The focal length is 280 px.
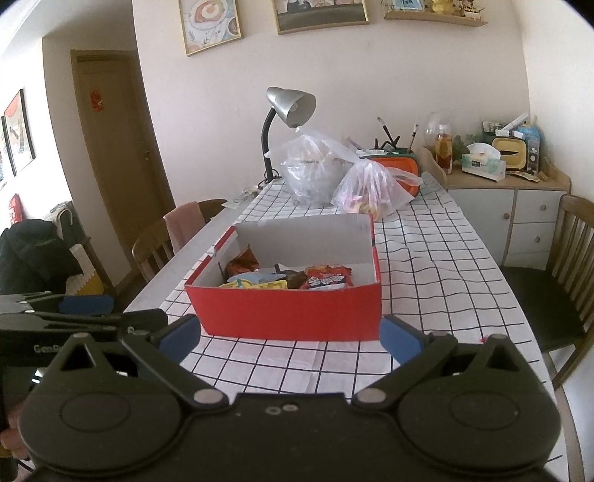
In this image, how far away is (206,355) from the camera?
39.4 centimetres

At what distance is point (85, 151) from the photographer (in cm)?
164.9

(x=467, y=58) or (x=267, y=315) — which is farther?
(x=467, y=58)

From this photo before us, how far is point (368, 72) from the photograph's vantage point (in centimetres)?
90.8

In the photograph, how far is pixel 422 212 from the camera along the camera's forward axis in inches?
27.15

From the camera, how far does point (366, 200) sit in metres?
0.68

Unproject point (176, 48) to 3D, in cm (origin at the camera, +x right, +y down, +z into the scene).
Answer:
(-54.8, -96.4, 96.0)

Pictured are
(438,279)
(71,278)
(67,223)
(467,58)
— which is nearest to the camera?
(438,279)

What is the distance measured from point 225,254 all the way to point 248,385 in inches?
9.83

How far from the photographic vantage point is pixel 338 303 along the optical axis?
0.33m

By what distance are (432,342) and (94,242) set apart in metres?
2.34

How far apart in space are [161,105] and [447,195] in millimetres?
1311

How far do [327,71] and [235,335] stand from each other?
1034mm

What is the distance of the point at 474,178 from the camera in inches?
31.74

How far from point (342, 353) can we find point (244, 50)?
1.19 metres

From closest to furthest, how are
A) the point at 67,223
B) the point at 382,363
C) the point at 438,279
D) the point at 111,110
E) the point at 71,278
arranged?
the point at 382,363 → the point at 438,279 → the point at 71,278 → the point at 67,223 → the point at 111,110

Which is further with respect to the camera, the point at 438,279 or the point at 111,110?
the point at 111,110

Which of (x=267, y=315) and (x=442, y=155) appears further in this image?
(x=442, y=155)

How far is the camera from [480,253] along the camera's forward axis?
0.48 meters

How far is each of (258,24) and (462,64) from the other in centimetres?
87.1

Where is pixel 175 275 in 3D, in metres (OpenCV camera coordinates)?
(-0.281, 0.057, 0.626)

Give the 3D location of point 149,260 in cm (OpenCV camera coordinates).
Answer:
(-50.8, 2.9, 89.0)

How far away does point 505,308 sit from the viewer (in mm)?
341
